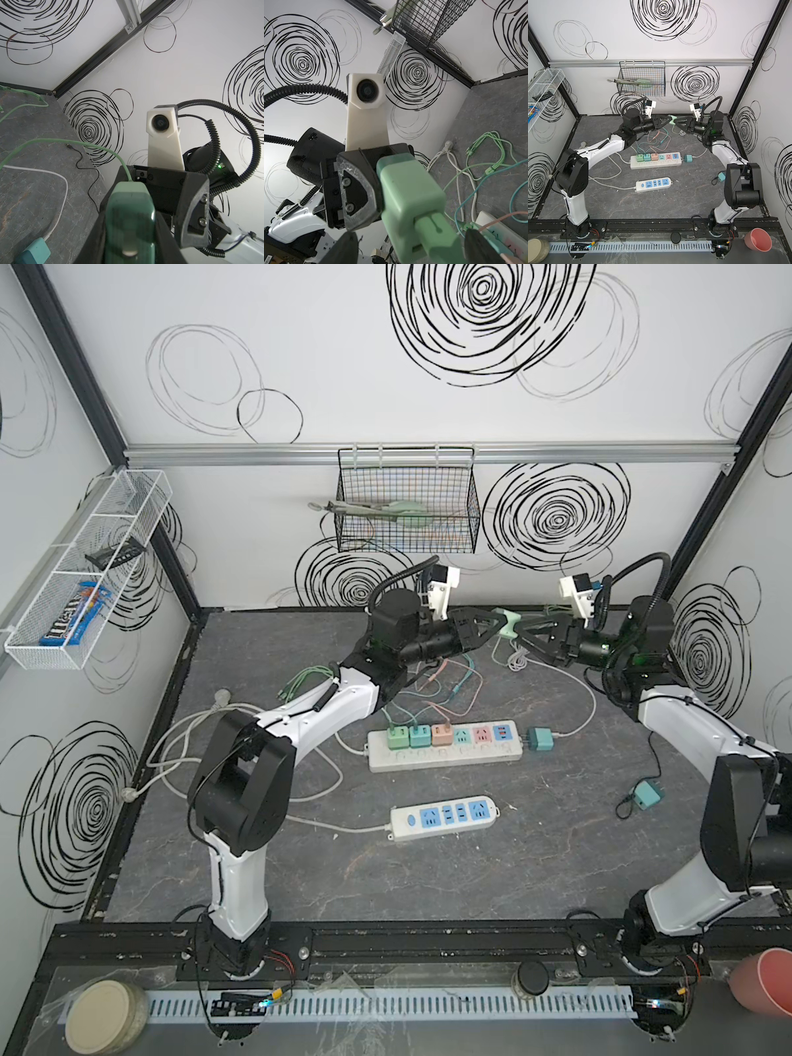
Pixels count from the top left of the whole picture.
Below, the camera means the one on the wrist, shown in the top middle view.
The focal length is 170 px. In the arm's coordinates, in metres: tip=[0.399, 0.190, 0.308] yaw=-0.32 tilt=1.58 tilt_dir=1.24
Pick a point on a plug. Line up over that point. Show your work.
Plug: at (409, 200)
Where the gripper would land: (408, 237)
Error right in the image ≈ 0.022 m
Error up in the image ≈ -0.001 m
Image right, in the arm's axes = (cos(yaw), sin(yaw)) = (cos(-0.32), sin(-0.32)) = (0.949, -0.315)
Image up, in the arm's axes = (-sin(yaw), cos(yaw)) = (0.315, 0.949)
Move = error right × image right + error up × image up = 0.022 × (0.949, -0.315) + (-0.001) × (0.315, 0.949) = (0.021, -0.008) m
New position = tip + move = (0.399, 0.190) + (0.021, -0.008) = (0.420, 0.182) m
Distance to move = √(0.021² + (-0.008)²) = 0.022 m
Lined up already (within 0.02 m)? 0.022 ≥ 0.02, so no
